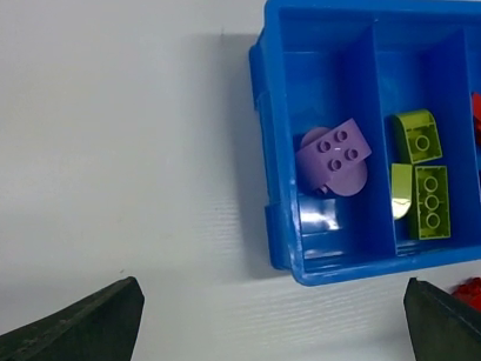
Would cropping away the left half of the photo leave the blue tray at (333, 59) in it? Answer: Yes.
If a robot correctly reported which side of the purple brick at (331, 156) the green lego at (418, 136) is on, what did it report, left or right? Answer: Right.
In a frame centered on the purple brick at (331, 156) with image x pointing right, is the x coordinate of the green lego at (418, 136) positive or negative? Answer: Positive.
